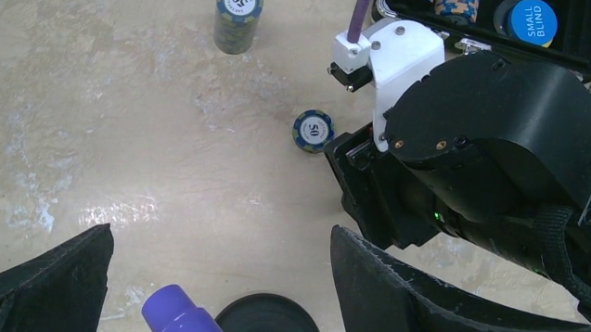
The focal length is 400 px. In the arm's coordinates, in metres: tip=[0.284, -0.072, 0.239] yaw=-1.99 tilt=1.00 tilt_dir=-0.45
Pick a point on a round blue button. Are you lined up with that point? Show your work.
Round blue button: pixel (533, 27)
Where the gripper would land, going straight down: (216, 232)
Error right in the image ≈ 0.314 m
Error up in the image ≈ 0.206 m
Image right, in the arm's axes = (cos(yaw), sin(yaw)) = (cos(-1.99), sin(-1.99)) = (-0.407, -0.913)
Image up, in the arm's axes = (-sin(yaw), cos(yaw)) = (0.913, -0.407)
Move = error right × image right + error up × image up = 0.314 × (-0.407, -0.913) + 0.206 × (0.913, -0.407) = (0.060, -0.371) m
New position = tip + move = (0.284, -0.072) + (0.060, -0.371) = (0.344, -0.443) m
Length of the move = √(0.060² + (-0.371)²) = 0.376 m
Lined up (within 0.02 m)? 0.376 ≥ 0.02, so no
